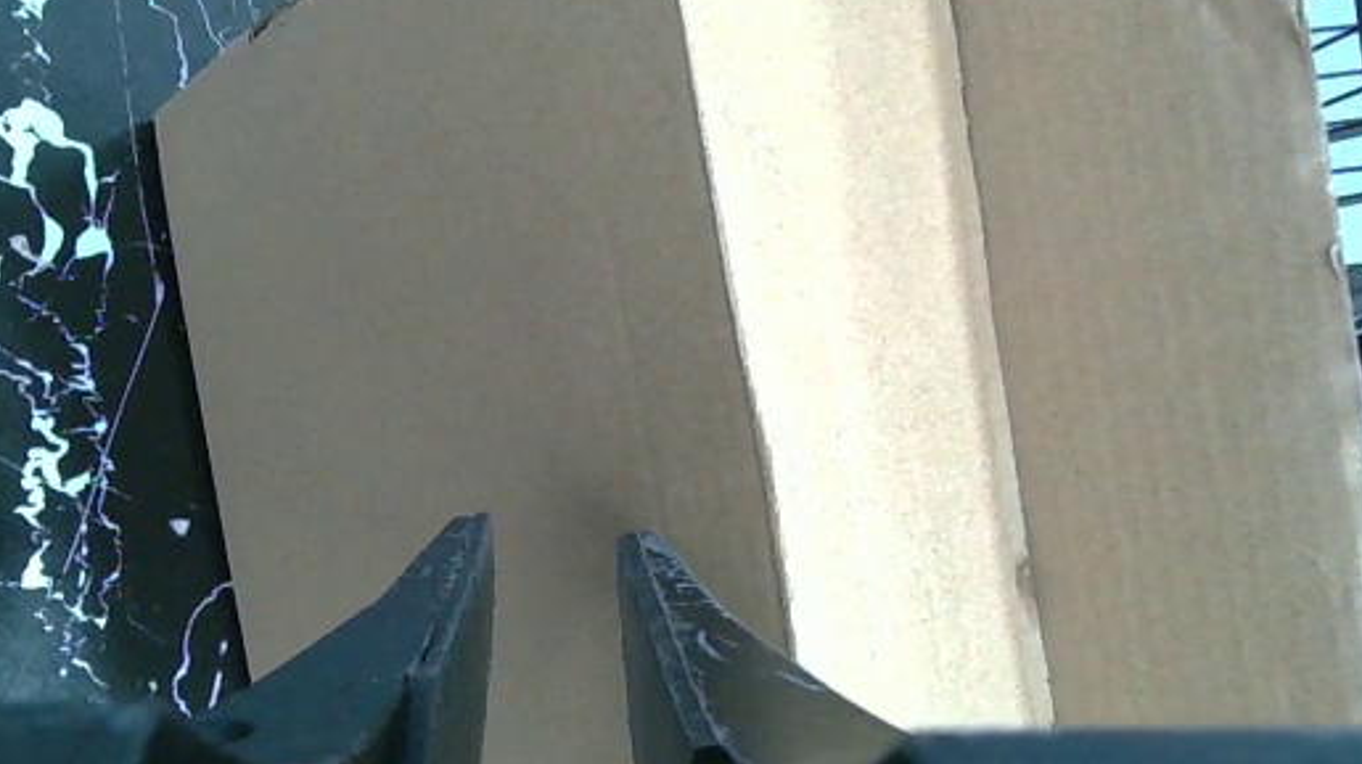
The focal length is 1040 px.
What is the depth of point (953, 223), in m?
0.178
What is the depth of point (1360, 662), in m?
0.157
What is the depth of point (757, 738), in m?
0.075
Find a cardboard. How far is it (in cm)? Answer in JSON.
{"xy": [620, 207], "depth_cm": 15.5}
